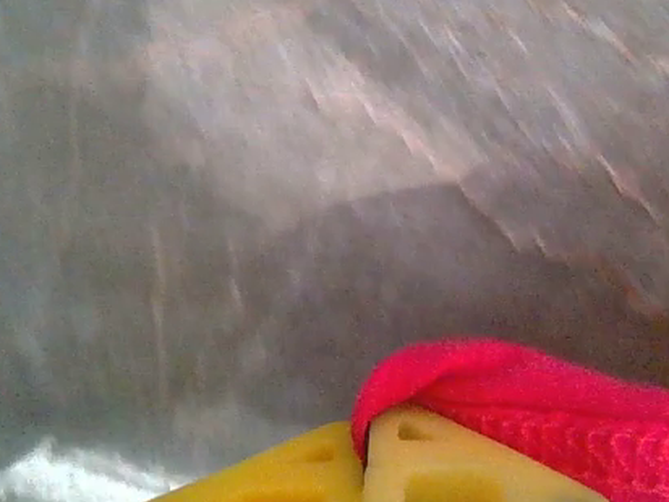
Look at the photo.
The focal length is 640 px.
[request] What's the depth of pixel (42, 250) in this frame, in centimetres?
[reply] 8.9
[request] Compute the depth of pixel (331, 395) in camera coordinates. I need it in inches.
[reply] 4.6
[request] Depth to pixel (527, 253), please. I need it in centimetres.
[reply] 12.5
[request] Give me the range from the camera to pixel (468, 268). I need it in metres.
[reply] 0.120
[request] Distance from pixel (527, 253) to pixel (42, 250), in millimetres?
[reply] 86
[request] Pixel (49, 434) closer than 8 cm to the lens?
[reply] Nope
